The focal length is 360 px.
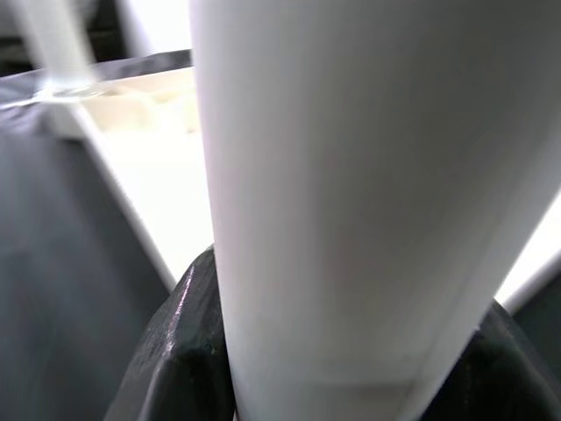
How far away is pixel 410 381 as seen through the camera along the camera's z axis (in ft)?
0.181

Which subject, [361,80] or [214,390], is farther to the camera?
[214,390]

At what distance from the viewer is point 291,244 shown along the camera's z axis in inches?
1.93

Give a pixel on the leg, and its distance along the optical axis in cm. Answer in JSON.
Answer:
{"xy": [351, 175], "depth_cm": 4.2}

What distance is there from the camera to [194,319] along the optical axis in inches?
2.31

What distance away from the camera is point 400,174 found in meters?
0.041

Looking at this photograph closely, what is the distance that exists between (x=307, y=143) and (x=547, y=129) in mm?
28

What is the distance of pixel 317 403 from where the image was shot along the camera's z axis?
5.6 centimetres

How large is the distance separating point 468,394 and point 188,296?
1.98 inches

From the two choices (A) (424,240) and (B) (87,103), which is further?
(B) (87,103)

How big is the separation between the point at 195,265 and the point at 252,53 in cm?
4.3

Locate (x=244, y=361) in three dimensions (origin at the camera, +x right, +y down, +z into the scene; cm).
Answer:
(-0.6, 2.6, 5.8)

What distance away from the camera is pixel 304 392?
0.055m

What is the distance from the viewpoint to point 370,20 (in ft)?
0.113

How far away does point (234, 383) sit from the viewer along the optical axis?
6.2cm

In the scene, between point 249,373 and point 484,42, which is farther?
point 249,373

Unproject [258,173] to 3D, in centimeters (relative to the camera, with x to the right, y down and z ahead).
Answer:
(-0.3, -0.4, 4.7)
